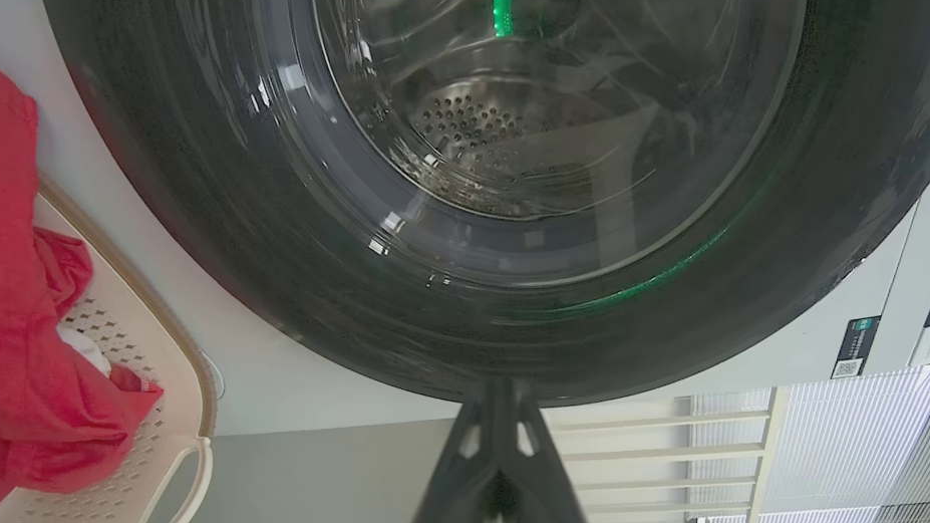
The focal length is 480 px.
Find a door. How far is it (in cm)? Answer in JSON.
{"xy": [498, 224], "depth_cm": 36.8}
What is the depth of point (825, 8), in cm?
24.2
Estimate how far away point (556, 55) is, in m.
0.302
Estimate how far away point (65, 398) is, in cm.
29.9
